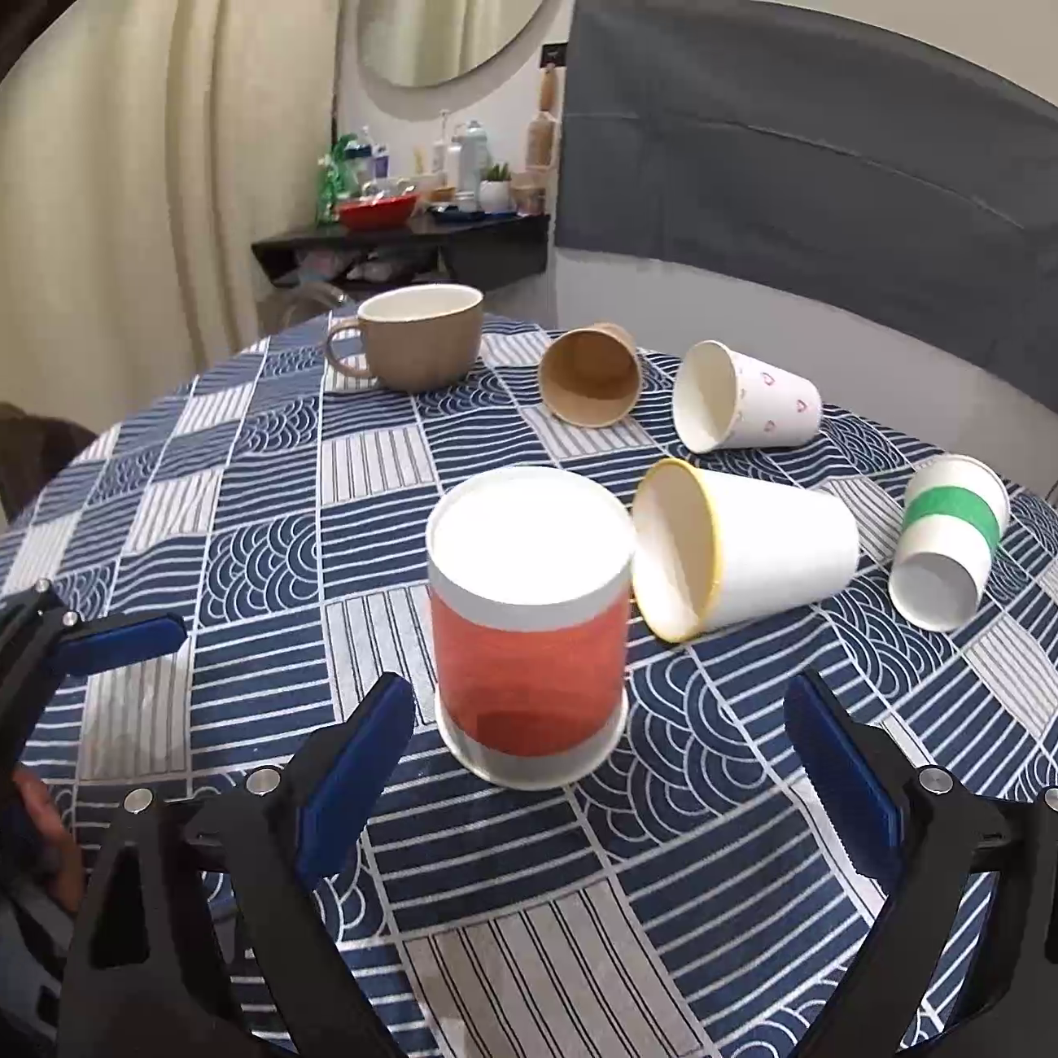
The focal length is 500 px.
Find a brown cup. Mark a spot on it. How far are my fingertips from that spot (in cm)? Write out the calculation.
Where the fingertips would meet: pixel (597, 678), depth ≈ 12.9 cm
Brown cup: pixel (591, 379), depth ≈ 35.3 cm
Forward = object depth - fingertip depth = 35.3 - 12.9 = 22.4 cm
Right of the fingertips ≈ -0.3 cm
Down from the fingertips ≈ -15.4 cm
Straight-line distance = sqrt(forward^2 + right^2 + down^2) = sqrt(22.4^2 + (-0.3)^2 + (-15.4)^2) = 27.2 cm
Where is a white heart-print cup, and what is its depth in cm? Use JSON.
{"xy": [745, 400], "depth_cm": 28.7}
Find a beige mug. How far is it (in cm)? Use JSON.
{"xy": [420, 334], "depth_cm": 32.1}
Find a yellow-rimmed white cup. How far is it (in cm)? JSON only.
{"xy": [745, 550], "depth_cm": 17.6}
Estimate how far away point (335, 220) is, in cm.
92.3
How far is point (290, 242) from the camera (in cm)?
81.4
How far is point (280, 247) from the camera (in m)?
0.827
